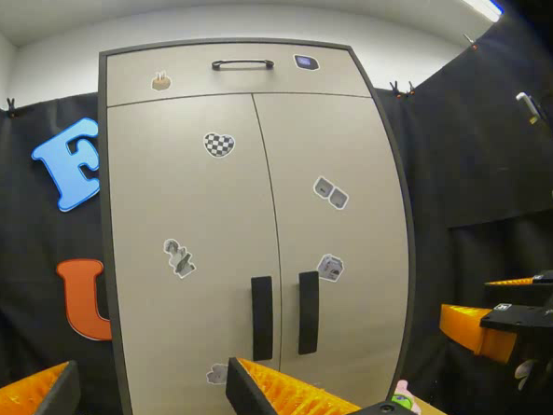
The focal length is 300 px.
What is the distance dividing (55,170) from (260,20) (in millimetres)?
1853

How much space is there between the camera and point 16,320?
2.720ft

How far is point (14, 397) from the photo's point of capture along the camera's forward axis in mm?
57

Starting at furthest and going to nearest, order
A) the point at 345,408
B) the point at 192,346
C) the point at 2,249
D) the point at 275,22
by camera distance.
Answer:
1. the point at 275,22
2. the point at 2,249
3. the point at 192,346
4. the point at 345,408

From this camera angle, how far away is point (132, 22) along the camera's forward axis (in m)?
1.690

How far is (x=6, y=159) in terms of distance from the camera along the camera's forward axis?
36.59 inches

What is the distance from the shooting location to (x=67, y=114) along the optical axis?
1.090 m

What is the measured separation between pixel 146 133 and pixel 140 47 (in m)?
0.274

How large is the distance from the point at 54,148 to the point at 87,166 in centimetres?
20.0

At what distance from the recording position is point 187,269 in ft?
1.594

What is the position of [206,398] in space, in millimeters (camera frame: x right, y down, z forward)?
(-97, 410, 452)

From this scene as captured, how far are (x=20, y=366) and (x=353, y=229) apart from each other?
148.0cm

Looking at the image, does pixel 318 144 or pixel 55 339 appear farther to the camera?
pixel 55 339

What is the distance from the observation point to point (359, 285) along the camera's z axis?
536 mm

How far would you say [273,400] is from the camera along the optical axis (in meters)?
0.097

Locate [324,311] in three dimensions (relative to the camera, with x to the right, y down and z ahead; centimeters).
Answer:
(10.0, 20.4, 51.5)

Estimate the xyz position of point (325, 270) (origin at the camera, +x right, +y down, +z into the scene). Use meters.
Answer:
(0.095, 0.124, 0.530)

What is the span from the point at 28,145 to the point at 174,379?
1301 mm

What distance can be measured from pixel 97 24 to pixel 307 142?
7.415ft

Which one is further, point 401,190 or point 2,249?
point 2,249

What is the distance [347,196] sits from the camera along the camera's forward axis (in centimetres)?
56.7

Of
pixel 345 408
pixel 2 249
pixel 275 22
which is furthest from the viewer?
pixel 275 22
